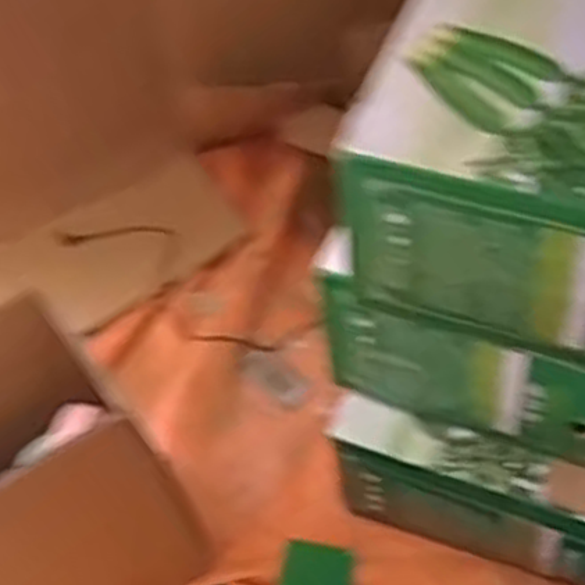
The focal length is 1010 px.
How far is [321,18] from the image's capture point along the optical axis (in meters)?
1.092

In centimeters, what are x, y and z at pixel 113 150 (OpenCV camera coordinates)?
(-19.8, -15.4, 117.7)

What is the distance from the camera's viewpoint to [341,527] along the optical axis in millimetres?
889

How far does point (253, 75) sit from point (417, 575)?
1.889ft

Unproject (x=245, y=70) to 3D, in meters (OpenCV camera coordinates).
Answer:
(-0.049, -0.235, 1.139)

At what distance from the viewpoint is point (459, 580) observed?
2.782 feet

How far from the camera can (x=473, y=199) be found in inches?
22.98

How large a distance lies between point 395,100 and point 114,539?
1.351 feet

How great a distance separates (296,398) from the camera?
3.351 ft

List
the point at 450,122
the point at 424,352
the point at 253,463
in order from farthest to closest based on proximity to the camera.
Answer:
the point at 253,463 > the point at 424,352 > the point at 450,122

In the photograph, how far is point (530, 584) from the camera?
0.834 meters

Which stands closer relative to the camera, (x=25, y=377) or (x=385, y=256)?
(x=385, y=256)

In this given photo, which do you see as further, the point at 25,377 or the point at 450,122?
the point at 25,377

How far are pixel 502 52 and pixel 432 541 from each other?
0.432 metres

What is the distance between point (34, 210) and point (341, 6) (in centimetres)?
40.4

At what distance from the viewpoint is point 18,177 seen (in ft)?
3.833

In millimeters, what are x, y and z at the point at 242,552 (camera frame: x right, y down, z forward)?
(-46, 234, 895)

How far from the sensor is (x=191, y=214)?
46.89 inches

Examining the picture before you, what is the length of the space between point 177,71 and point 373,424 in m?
0.510

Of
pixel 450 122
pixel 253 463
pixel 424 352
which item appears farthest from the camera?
pixel 253 463

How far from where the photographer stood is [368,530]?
88.4 cm

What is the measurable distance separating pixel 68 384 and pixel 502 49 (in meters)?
0.386
